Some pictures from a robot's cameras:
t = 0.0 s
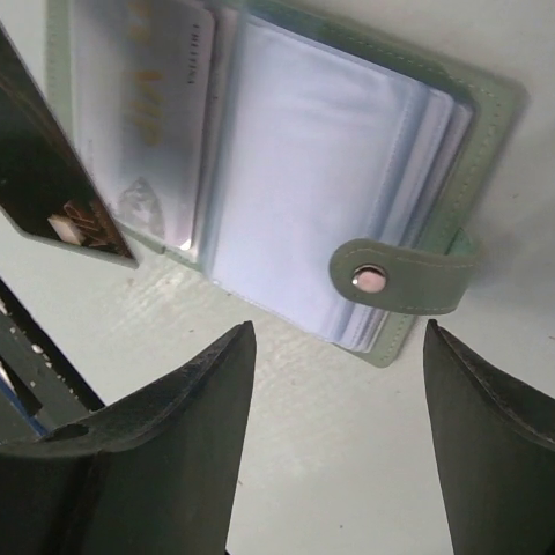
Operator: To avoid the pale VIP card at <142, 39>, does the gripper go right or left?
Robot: right
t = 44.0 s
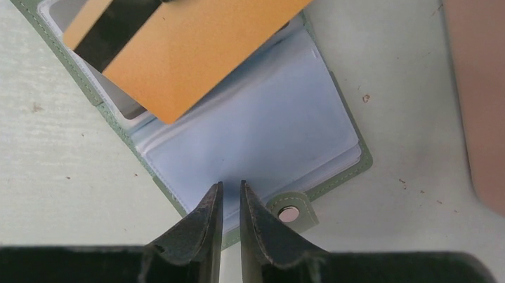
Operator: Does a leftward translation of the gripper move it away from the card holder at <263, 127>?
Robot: yes
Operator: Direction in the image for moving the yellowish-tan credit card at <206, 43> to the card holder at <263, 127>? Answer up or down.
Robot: down
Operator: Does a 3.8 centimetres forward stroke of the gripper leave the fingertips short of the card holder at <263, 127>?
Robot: no
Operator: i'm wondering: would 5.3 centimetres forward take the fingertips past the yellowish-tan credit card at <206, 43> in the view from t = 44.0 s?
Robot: yes
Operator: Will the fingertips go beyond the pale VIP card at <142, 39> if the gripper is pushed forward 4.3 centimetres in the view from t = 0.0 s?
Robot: no
